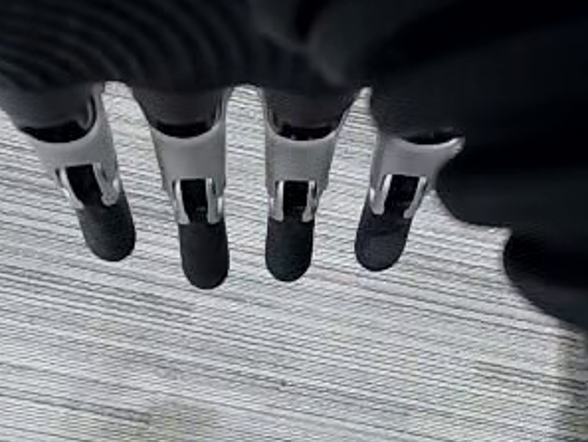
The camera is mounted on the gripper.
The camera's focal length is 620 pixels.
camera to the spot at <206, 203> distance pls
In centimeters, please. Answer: 15.5cm.
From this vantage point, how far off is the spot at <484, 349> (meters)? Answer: 0.554m.
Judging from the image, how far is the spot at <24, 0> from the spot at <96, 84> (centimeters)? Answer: 1.9cm.
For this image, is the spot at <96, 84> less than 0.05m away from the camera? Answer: No.
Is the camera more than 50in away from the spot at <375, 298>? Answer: No.
